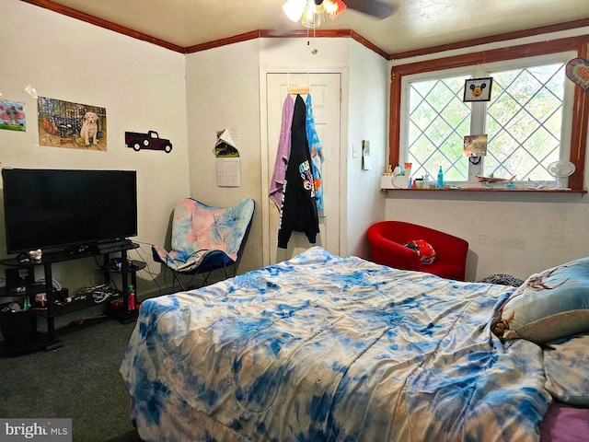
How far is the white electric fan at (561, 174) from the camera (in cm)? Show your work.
Edge pixels: (561, 160), (561, 189)
Real size: about 24.7 cm
Size in pixels = 189 - 160 = 29 px
Focal length: about 380 px
Depth = focal length * real size / size in pixels = 380 * 24.7 / 29 = 323.7 cm
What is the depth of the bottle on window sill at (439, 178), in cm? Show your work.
Edge pixels: (440, 166), (440, 188)
Real size: about 22.2 cm
Size in pixels = 188 - 166 = 22 px
Depth = focal length * real size / size in pixels = 380 * 22.2 / 22 = 383.5 cm
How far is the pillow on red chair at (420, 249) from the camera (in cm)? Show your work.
Edge pixels: (411, 240), (433, 262)
Real size: about 27.5 cm
Size in pixels = sqrt((433 - 411)^2 + (262 - 240)^2) = 31 px
Depth = focal length * real size / size in pixels = 380 * 27.5 / 31 = 337.1 cm
